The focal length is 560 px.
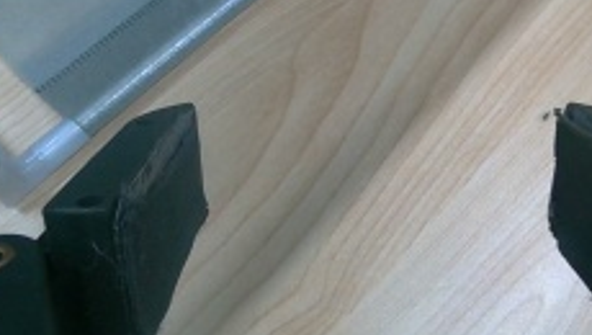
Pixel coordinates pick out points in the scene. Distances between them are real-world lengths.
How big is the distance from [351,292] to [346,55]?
0.09 meters

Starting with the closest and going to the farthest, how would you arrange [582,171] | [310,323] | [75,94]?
1. [582,171]
2. [310,323]
3. [75,94]

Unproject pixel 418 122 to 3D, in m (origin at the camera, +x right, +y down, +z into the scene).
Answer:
(0.049, -0.018, 0.217)

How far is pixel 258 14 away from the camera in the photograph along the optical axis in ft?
0.75

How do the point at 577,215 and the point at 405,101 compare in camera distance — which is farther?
the point at 405,101

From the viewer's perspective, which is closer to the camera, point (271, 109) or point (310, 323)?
point (310, 323)

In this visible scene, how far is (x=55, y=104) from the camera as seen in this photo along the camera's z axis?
21.3 cm

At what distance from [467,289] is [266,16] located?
13.2 cm

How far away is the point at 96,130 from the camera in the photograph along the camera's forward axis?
0.21 m

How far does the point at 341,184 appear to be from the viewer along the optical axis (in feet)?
0.69

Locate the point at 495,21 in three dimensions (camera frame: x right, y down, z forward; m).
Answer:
(0.086, -0.063, 0.233)

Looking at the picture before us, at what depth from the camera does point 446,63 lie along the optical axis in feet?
0.74

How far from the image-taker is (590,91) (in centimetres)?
22.4

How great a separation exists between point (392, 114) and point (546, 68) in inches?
2.81

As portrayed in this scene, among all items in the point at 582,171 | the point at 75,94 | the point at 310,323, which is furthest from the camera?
the point at 75,94

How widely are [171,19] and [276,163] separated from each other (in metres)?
0.07

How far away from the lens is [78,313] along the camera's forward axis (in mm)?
79

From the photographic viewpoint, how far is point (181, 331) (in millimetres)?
192

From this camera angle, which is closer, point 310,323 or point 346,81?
point 310,323

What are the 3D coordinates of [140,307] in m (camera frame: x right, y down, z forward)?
(-0.022, 0.020, 0.081)

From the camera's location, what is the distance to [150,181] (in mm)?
85

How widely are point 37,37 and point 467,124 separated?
17.0cm

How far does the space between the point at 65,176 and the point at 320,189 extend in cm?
9.1
